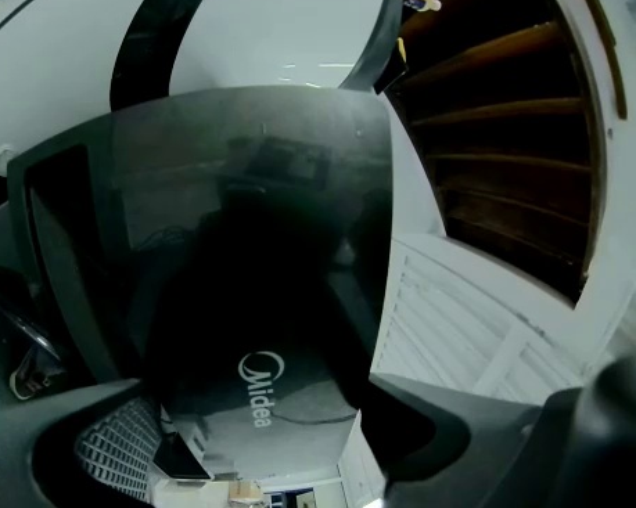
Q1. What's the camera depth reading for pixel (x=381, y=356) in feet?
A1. 11.0 feet.

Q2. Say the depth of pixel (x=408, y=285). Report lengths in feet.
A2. 9.2 feet.

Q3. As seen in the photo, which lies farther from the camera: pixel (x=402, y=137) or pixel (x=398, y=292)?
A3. Pixel (x=398, y=292).

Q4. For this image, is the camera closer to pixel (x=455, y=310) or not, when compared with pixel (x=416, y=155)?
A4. No.

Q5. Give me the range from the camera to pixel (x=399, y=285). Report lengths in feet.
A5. 9.8 feet.

